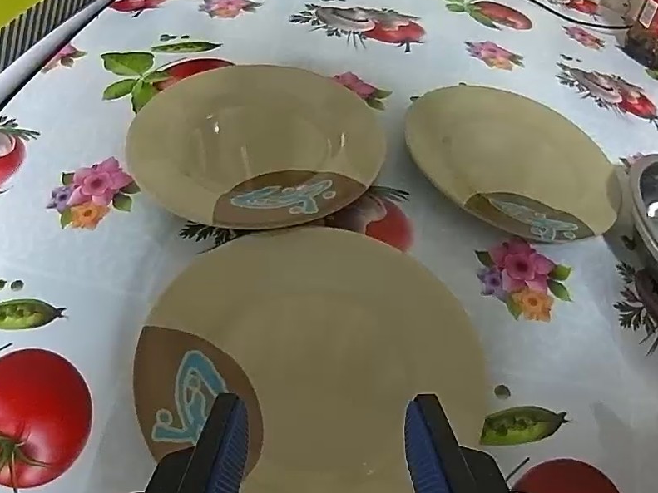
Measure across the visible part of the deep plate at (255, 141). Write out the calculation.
Real size ≈ 15.0 cm
Opposite edges: (125, 147), (386, 147)
Size in pixels = 386 − 125 = 261 px
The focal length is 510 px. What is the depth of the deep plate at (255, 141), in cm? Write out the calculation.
Depth = focal length × real size ÷ size in pixels = 510 × 15.0 ÷ 261 = 29.3 cm
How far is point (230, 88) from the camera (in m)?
0.313
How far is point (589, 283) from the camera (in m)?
0.267
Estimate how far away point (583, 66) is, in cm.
43.6
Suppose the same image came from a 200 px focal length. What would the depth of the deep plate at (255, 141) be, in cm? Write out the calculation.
Depth = focal length × real size ÷ size in pixels = 200 × 15.0 ÷ 261 = 11.5 cm
